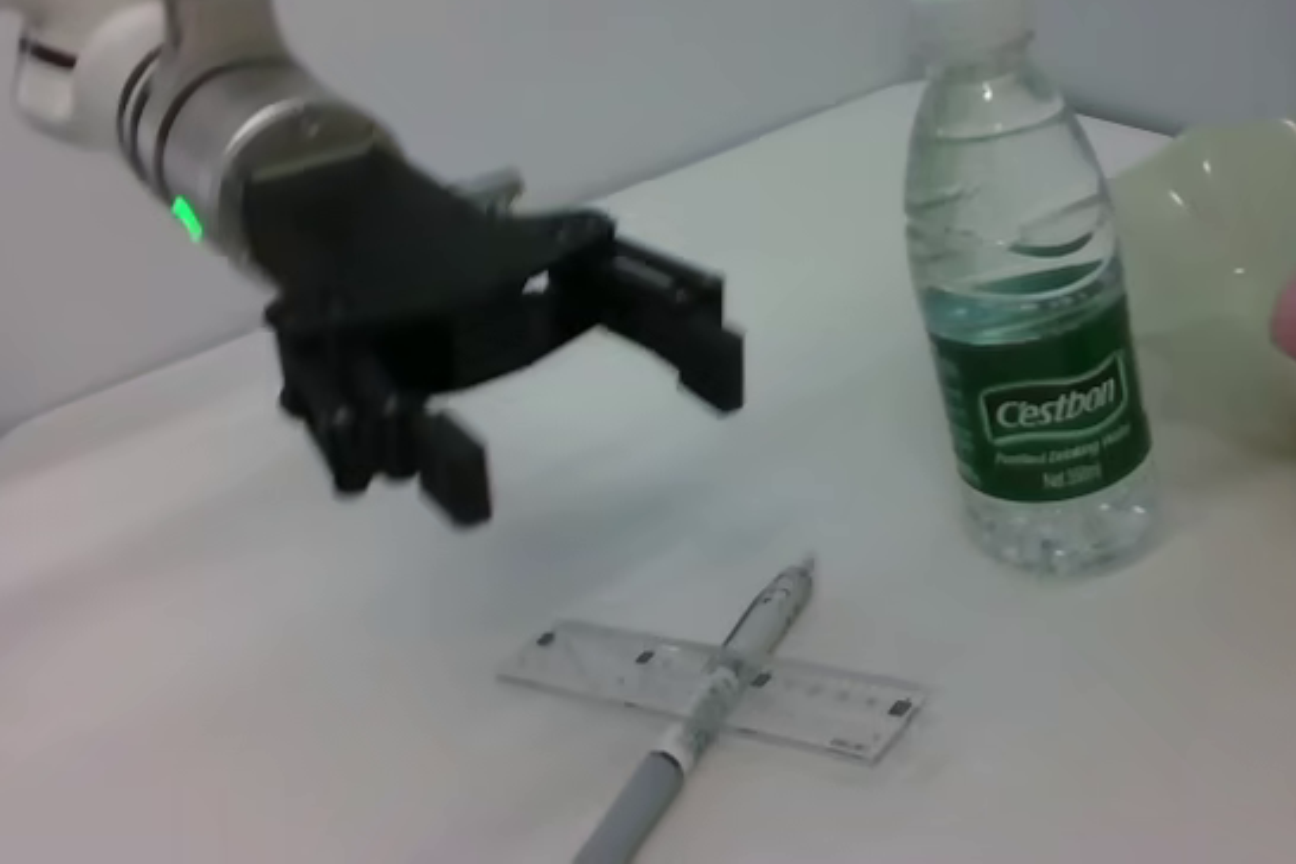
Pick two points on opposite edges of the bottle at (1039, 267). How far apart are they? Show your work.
Physical span: about 5.6 cm
Edge pixels: (917, 288), (1118, 254)
Span in the image = sqrt((1118 - 917)^2 + (288 - 254)^2) = 204 px
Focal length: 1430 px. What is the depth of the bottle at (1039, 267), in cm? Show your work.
Depth = focal length * physical span / span in the image = 1430 * 5.6 / 204 = 39.3 cm
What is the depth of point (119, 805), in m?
0.444
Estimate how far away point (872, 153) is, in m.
0.845
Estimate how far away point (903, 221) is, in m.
0.727
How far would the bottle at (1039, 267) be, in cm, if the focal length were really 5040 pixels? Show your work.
Depth = focal length * physical span / span in the image = 5040 * 5.6 / 204 = 138.4 cm
